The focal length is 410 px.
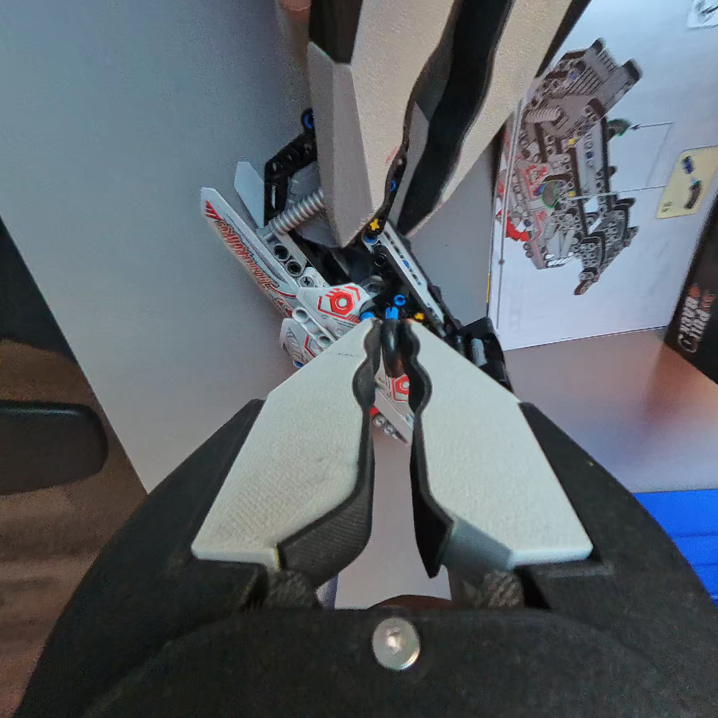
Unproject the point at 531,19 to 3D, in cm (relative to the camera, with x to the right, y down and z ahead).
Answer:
(4.7, -9.0, 10.5)

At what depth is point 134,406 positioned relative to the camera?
27.2 cm

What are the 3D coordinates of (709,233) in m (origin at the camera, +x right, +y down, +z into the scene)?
(0.206, -0.073, 0.220)

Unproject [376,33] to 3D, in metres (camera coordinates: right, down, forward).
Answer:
(0.005, -0.070, 0.089)

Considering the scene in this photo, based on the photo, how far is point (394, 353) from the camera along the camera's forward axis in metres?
0.144

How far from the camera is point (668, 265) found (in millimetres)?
234

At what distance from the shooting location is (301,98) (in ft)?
0.605

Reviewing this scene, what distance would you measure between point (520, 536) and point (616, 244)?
0.742 feet

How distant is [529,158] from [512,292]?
7.4 centimetres

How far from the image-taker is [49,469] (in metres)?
0.347

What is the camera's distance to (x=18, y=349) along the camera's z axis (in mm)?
1000

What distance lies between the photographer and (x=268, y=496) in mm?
74

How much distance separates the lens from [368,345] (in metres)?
0.120

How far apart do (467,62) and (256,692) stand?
147 millimetres

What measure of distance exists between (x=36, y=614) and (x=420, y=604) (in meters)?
1.907

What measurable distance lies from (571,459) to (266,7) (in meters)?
0.199

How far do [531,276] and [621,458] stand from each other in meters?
0.209

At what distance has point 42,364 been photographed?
3.357 ft
